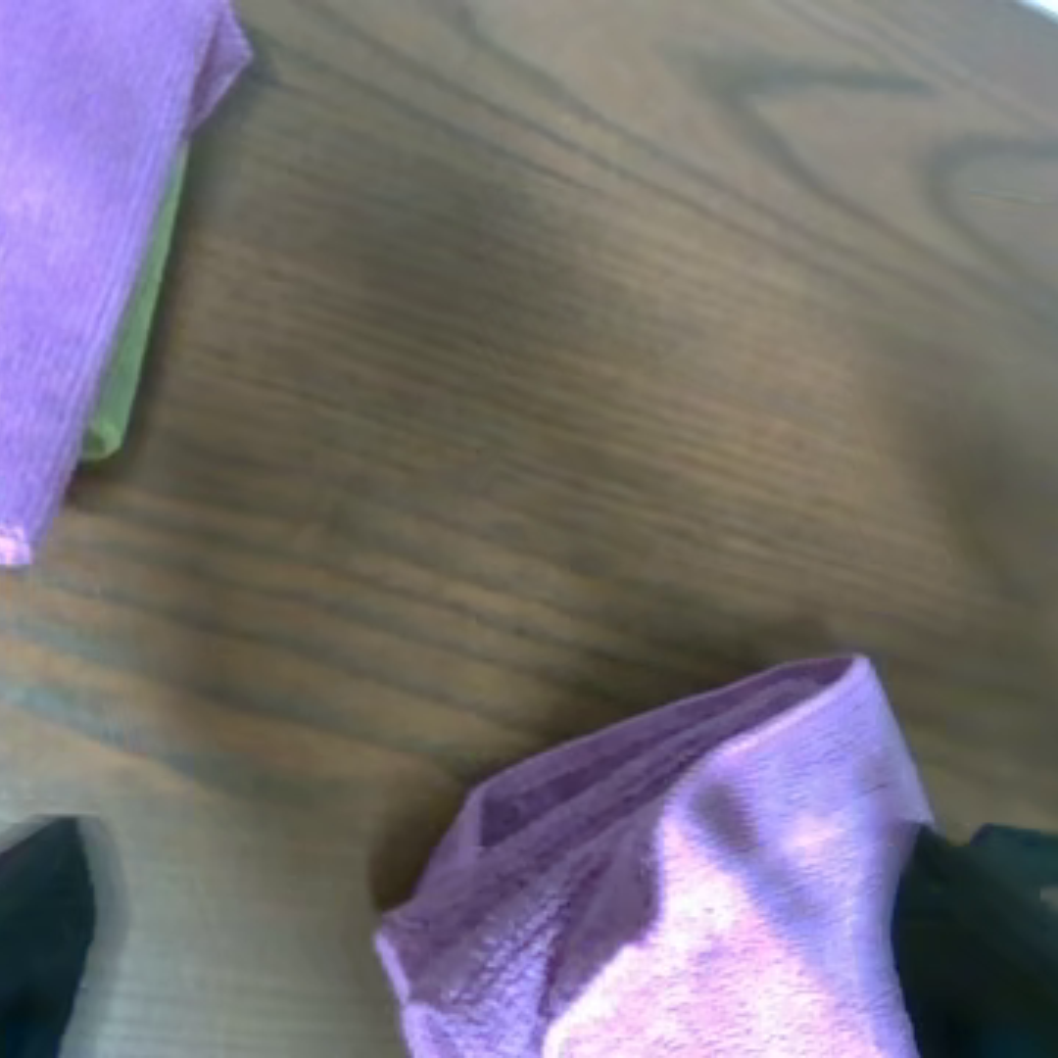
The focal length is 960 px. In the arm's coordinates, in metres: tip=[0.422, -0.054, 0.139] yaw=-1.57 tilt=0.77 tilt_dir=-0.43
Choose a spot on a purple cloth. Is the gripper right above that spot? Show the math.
Purple cloth: at (648, 909)
Going straight down, the gripper lands at: (246, 799)
Error right in the image ≈ 0.074 m
Error up in the image ≈ -0.021 m
Image right, in the arm's axes = (cos(yaw), sin(yaw)) = (cos(-1.57), sin(-1.57)) = (0.001, -1.000)
Image up, in the arm's axes = (-sin(yaw), cos(yaw)) = (1.000, 0.001)
Move = error right × image right + error up × image up = 0.074 × (0.001, -1.000) + (-0.021) × (1.000, 0.001) = (-0.021, -0.074) m
Target = tip + move = (0.422, -0.054) + (-0.021, -0.074) = (0.401, -0.128) m
Distance to move = √((-0.021)² + (-0.074)²) = 0.077 m
Lined up (within 0.02 m)? 0.077 ≥ 0.02, so no
